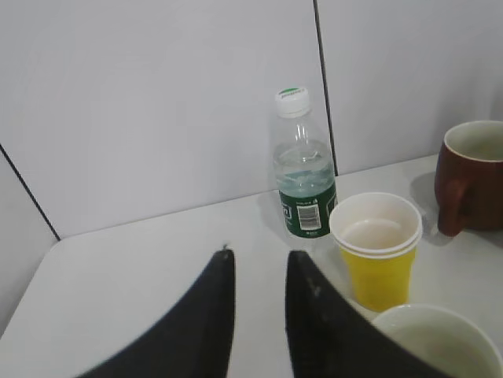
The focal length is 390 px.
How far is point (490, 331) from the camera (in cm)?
30.3
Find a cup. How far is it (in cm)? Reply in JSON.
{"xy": [376, 227], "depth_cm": 34.7}
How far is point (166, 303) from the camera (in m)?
0.398
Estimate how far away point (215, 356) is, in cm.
7.4
